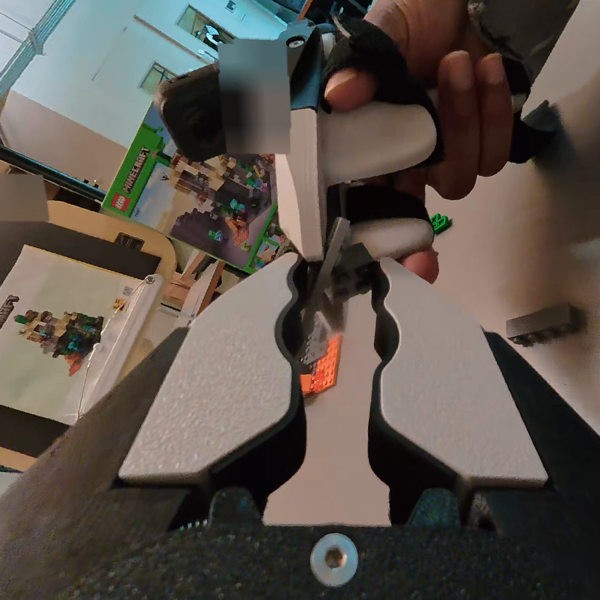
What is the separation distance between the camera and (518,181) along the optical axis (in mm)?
227

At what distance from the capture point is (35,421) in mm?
530

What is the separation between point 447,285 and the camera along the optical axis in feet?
0.830

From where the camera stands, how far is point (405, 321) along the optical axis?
0.094m

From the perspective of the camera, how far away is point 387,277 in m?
0.111

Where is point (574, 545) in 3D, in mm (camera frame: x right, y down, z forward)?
(39, 34, 52)

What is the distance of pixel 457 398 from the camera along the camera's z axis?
74 millimetres

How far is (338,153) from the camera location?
0.444 ft

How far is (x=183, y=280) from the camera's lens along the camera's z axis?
2500 millimetres

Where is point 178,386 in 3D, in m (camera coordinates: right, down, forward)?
(-0.023, 0.017, 0.081)

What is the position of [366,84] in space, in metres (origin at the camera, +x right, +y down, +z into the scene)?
(0.025, -0.078, 0.138)

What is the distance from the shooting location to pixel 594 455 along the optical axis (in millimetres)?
62
